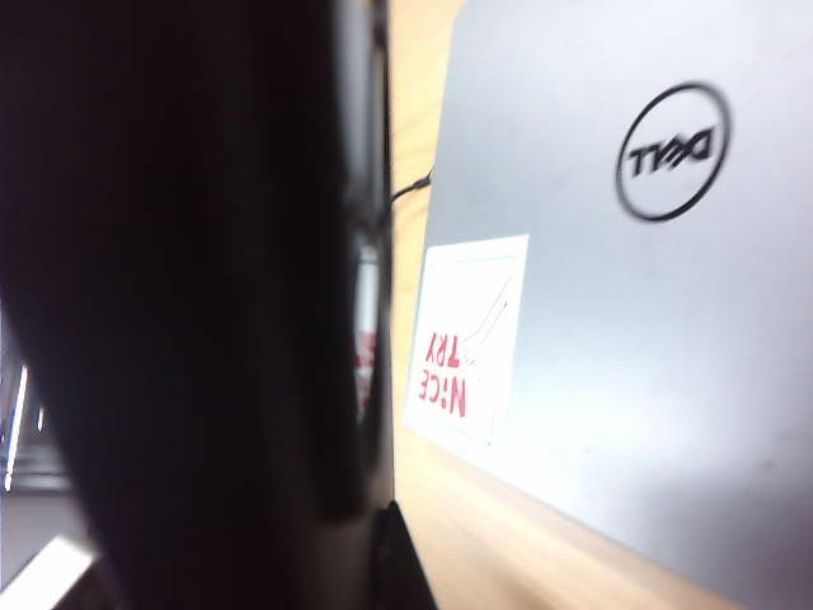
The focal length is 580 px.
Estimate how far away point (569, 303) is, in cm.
20.0
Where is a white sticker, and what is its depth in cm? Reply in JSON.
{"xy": [459, 388], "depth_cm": 26.0}
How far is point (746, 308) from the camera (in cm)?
14.1
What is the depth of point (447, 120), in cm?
30.7
